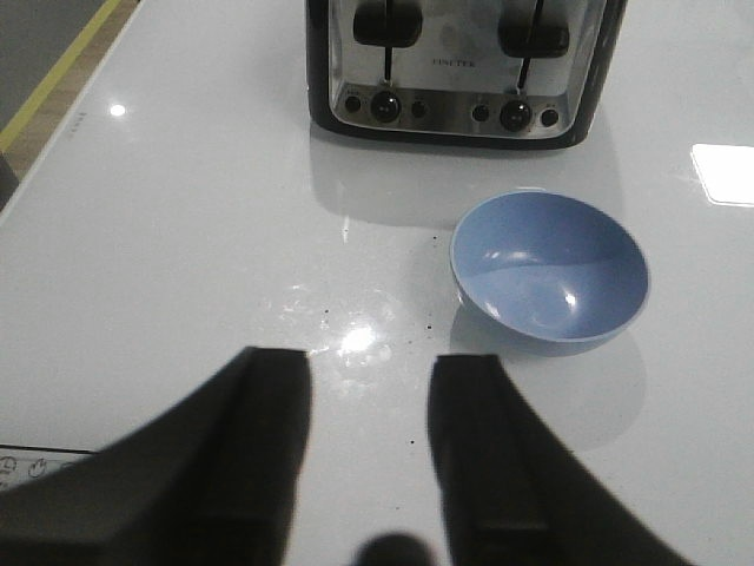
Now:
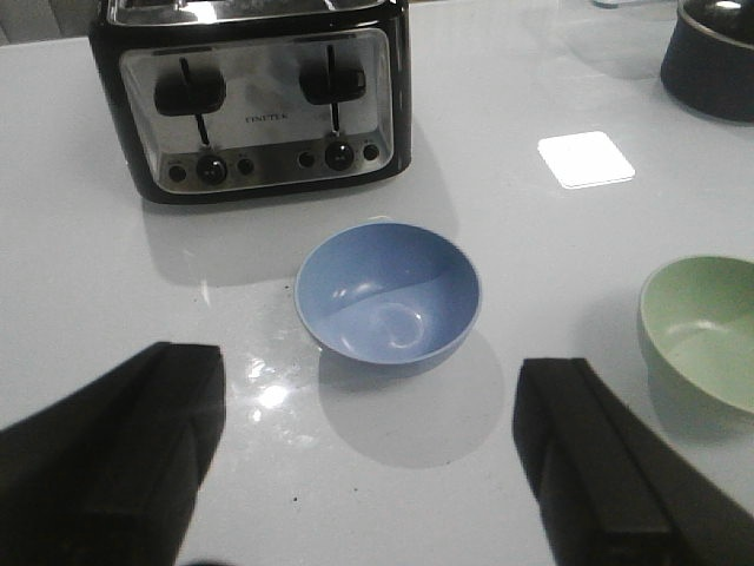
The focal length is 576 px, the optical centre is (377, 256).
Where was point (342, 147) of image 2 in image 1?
[520, 107]
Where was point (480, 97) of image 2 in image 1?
[675, 81]
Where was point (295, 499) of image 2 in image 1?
[411, 442]
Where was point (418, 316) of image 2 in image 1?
[568, 298]
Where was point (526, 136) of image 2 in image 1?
[721, 133]
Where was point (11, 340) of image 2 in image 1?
[179, 227]
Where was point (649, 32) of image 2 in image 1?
out of view
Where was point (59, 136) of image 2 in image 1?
[245, 47]
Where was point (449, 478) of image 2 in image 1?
hidden
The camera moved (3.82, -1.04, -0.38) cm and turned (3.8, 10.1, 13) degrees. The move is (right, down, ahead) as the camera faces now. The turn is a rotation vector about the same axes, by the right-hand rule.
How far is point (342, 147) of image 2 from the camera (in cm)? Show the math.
Same point in image 1: (520, 107)
Lens distortion: small
Corrected for the turn = (520, 107) rotated by (-3.8, -10.1, -13) degrees = (384, 134)
Parallax in x = 384 - 342 = 42 px
Pixels from centre = 384 - 377 = 7 px
Depth = (focal length × move right - pixels from centre × move ahead) / parallax = (576 × 3.82 - 7 × (-0.38)) / 42 = (2200.32 - (-2.66)) / 42 = 2202.98 / 42 = 52.5 cm
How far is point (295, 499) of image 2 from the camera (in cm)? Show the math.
Same point in image 1: (411, 442)
Lens distortion: small
Corrected for the turn = (411, 442) rotated by (-3.8, -10.1, -13) degrees = (356, 483)
Parallax in x = 356 - 295 = 61 px
Pixels from centre = 356 - 377 = -21 px
Depth = (focal length × move right - pixels from centre × move ahead) / parallax = (576 × 3.82 - (-21) × (-0.38)) / 61 = (2200.32 - 7.98) / 61 = 2192.34 / 61 = 35.9 cm
